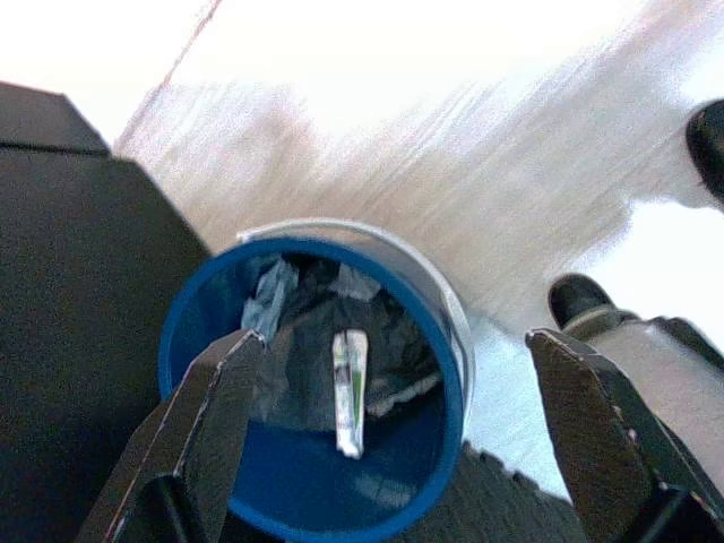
<question>Given pixel column 447, row 419 and the silvery wrapper @ column 348, row 390, return the one closer to the camera.</question>
<answer>pixel column 447, row 419</answer>
<question>What's the camera's distance to pixel column 227, row 204?</question>
<answer>74.1cm</answer>
<question>How far into the scene is pixel column 325, row 67, counting from the camera?</question>
<answer>66.7cm</answer>
<question>Range to pixel column 533, row 58?</question>
<answer>56.9cm</answer>
<question>At what distance from the camera does pixel column 560, row 301 appear?</question>
<answer>57.1cm</answer>
<question>What's the straight distance from pixel column 325, row 67 over to the silvery wrapper @ column 348, row 390?</question>
<answer>45.6cm</answer>
<question>the depth at pixel column 356, row 190?</question>
<answer>65.6cm</answer>
